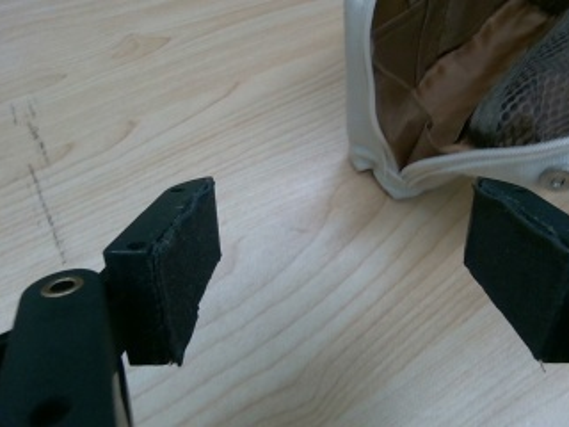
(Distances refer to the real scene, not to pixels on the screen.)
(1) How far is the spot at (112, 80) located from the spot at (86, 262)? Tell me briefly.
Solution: Approximately 11.9 cm.
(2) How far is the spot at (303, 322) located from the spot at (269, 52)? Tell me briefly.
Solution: Approximately 17.9 cm.
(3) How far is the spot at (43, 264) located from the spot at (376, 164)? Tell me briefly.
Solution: Approximately 15.8 cm.
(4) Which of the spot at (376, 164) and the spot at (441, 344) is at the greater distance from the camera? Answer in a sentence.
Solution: The spot at (376, 164) is farther.
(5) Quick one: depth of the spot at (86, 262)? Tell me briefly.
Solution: Looks like 17.9 cm.
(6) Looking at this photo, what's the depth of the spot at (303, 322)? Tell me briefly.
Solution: Roughly 16.4 cm from the viewpoint.
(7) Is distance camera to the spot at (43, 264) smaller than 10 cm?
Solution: no
